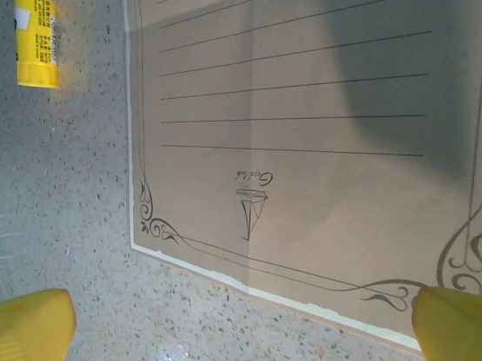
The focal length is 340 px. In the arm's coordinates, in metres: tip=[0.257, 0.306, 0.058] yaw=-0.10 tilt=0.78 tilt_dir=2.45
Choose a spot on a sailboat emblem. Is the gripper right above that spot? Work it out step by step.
Sailboat emblem: pixel (254, 213)
Spot straight below the gripper: (320, 264)
Offset right in the image ≈ -0.031 m
Offset up in the image ≈ 0.016 m
Image right, in the arm's axes = (cos(yaw), sin(yaw)) = (cos(-0.10), sin(-0.10)) = (0.995, -0.100)
Image up, in the arm's axes = (-sin(yaw), cos(yaw)) = (0.100, 0.995)
Move = offset right * image right + offset up * image up = -0.031 * (0.995, -0.100) + 0.016 * (0.100, 0.995) = (-0.029, 0.019) m
Goal = tip + move = (0.257, 0.306) + (-0.029, 0.019) = (0.228, 0.325) m
Distance to move = sqrt((-0.029)^2 + 0.019^2) = 0.035 m
Lined up (within 0.02 m)? 0.035 >= 0.02, so no
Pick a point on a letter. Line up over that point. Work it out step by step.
Letter: pixel (306, 97)
Spot straight below the gripper: (320, 264)
Offset right in the image ≈ -0.004 m
Offset up in the image ≈ 0.062 m
Image right, in the arm's axes = (cos(yaw), sin(yaw)) = (cos(-0.10), sin(-0.10)) = (0.995, -0.100)
Image up, in the arm's axes = (-sin(yaw), cos(yaw)) = (0.100, 0.995)
Move = offset right * image right + offset up * image up = -0.004 * (0.995, -0.100) + 0.062 * (0.100, 0.995) = (0.002, 0.062) m
Goal = tip + move = (0.257, 0.306) + (0.002, 0.062) = (0.259, 0.368) m
Distance to move = sqrt(0.002^2 + 0.062^2) = 0.062 m
Lined up before the move (within 0.02 m)? 0.062 >= 0.02, so no
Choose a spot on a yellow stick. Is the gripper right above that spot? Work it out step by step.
Yellow stick: pixel (35, 27)
Spot straight below the gripper: (320, 264)
Offset right in the image ≈ -0.195 m
Offset up in the image ≈ 0.130 m
Image right, in the arm's axes = (cos(yaw), sin(yaw)) = (cos(-0.10), sin(-0.10)) = (0.995, -0.100)
Image up, in the arm's axes = (-sin(yaw), cos(yaw)) = (0.100, 0.995)
Move = offset right * image right + offset up * image up = -0.195 * (0.995, -0.100) + 0.130 * (0.100, 0.995) = (-0.181, 0.149) m
Goal = tip + move = (0.257, 0.306) + (-0.181, 0.149) = (0.076, 0.455) m
Distance to move = sqrt((-0.181)^2 + 0.149^2) = 0.234 m
Lined up (within 0.02 m)? 0.234 >= 0.02, so no
